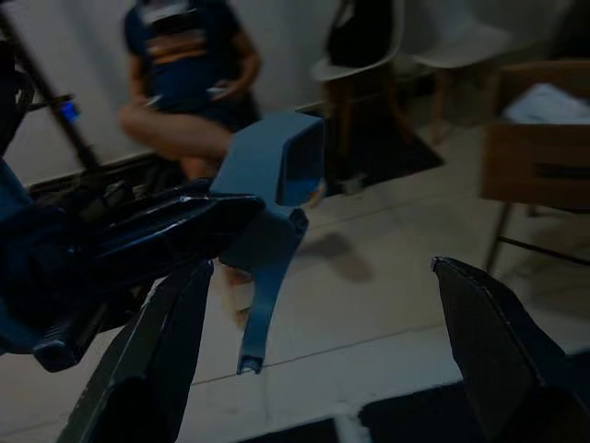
Pick the farther one: point <506, 78> or point <156, 345>. -> point <506, 78>
how far away is point <232, 197> from the camera in this shot
In millimetres, please. -> 150 mm
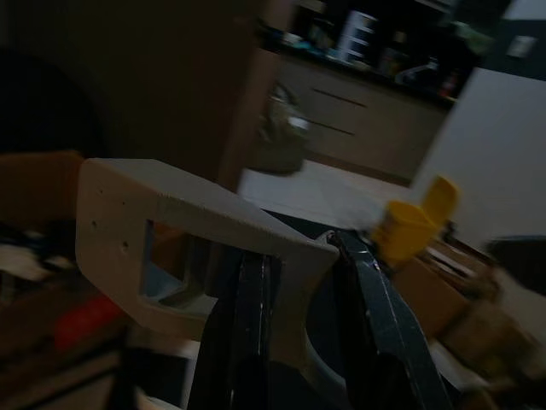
Pick the farther one: point <521, 384> or point <256, 300>. -> point <521, 384>
how far away is point <109, 392> from the camera in this shot
In millimetres, please. -> 783 mm
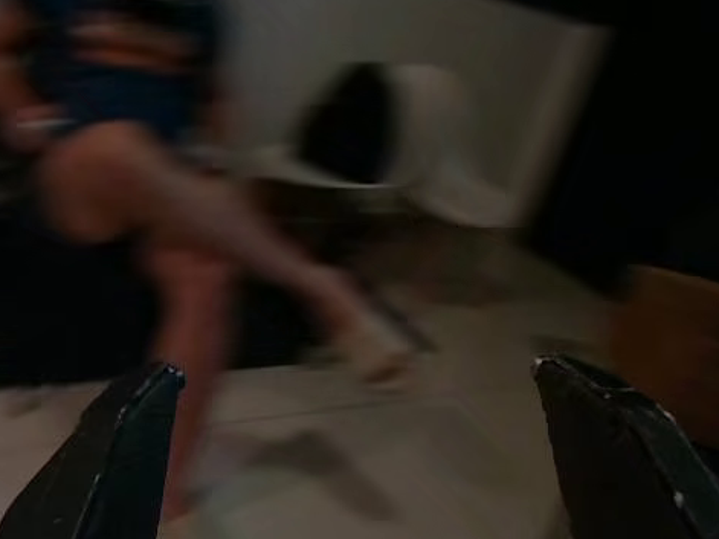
Pick the farther one: point <654, 457> or point <370, 332>. -> point <370, 332>
how far away is point <342, 341> from the camera in this shot
In millimetres, please. -> 988 mm
